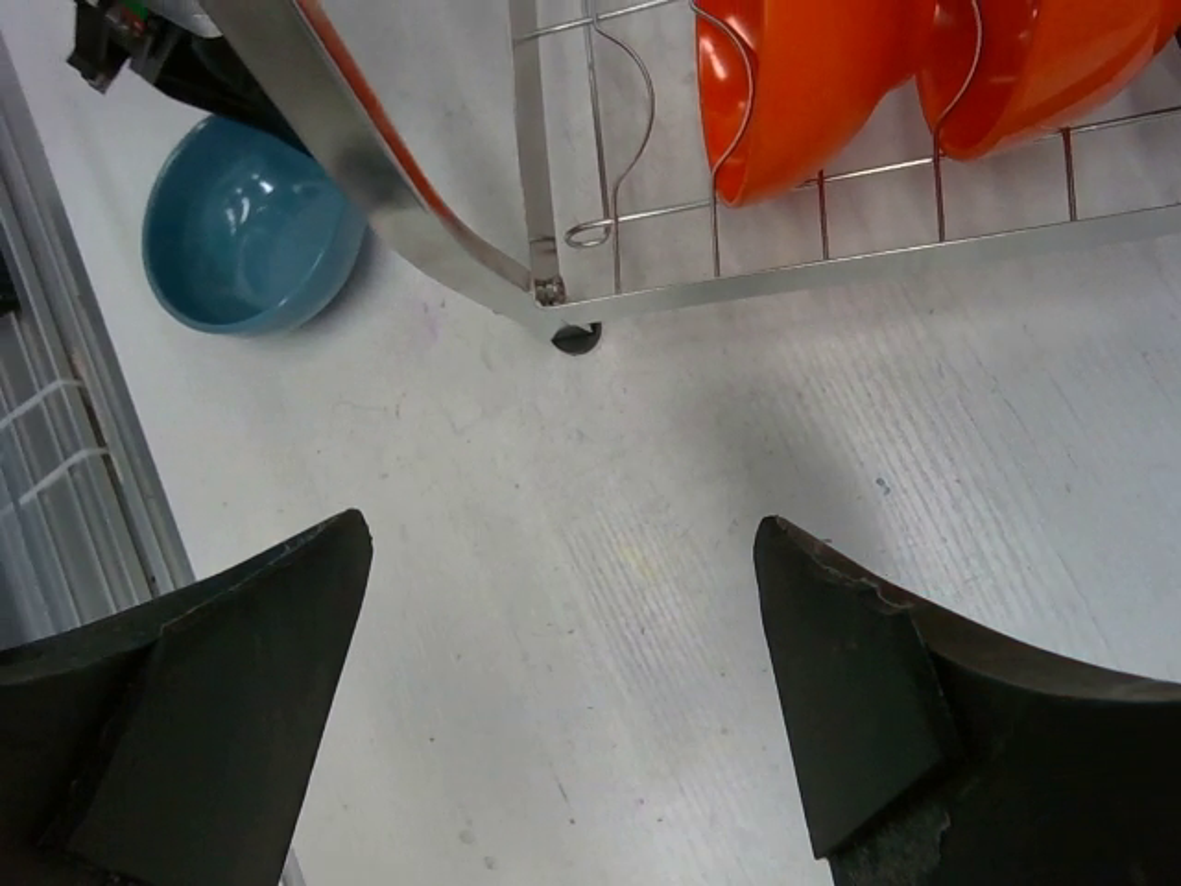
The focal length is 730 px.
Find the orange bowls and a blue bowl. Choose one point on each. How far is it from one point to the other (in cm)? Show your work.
Orange bowls: at (812, 83), depth ≈ 18.7 cm
Blue bowl: at (250, 222), depth ≈ 36.9 cm
Offset in the image plane ≈ 23.5 cm
Depth offset = 36.9 - 18.7 = 18.2 cm
Straight-line distance = √(offset in the image plane² + depth offset²) = √(23.5² + 18.2²) = 29.7 cm
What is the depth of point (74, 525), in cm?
43.0
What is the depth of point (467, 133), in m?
0.35
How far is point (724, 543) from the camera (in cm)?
30.8
